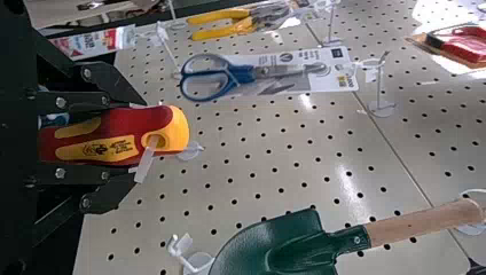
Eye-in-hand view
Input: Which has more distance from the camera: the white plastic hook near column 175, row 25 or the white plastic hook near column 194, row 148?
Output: the white plastic hook near column 175, row 25
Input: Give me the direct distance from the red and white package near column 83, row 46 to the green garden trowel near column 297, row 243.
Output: 39.5cm
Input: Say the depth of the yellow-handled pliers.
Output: 37.0cm
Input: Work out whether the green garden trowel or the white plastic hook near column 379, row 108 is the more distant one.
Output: the white plastic hook
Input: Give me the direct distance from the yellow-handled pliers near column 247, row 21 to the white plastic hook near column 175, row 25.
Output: 26.4cm
